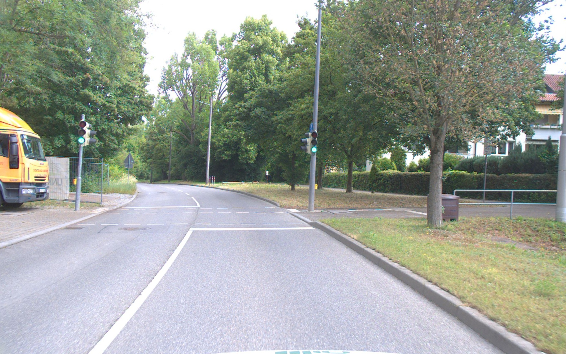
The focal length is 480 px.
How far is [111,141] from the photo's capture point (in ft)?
98.3

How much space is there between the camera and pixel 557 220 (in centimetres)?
1529

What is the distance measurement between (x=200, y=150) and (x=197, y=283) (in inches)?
2488

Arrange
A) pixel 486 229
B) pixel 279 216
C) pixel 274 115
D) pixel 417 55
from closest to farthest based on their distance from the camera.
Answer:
pixel 417 55, pixel 486 229, pixel 279 216, pixel 274 115

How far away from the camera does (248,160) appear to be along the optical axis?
57720 millimetres

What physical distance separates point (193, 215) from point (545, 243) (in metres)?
11.5

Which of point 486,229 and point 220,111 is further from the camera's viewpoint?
point 220,111

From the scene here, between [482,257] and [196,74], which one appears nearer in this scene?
[482,257]

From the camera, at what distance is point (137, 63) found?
21.6m

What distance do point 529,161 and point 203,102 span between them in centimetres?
4795

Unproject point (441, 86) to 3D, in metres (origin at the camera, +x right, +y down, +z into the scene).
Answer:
(3.18, -1.72, 9.81)

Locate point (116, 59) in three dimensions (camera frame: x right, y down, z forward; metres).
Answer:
(-7.22, -4.62, 20.12)

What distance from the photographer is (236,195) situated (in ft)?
103

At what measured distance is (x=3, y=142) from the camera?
16935mm

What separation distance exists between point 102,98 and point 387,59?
22.5 meters

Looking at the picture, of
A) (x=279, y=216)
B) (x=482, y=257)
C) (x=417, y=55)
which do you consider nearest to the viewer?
(x=482, y=257)

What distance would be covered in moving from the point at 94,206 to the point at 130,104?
12.9 m

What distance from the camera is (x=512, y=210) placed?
19.2 meters

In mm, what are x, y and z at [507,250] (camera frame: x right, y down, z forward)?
(4195, 1390, 9074)

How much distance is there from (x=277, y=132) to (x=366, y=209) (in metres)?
10.3

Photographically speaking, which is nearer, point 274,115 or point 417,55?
point 417,55

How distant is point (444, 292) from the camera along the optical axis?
5826 mm

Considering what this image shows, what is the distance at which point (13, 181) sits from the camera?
15.8 metres
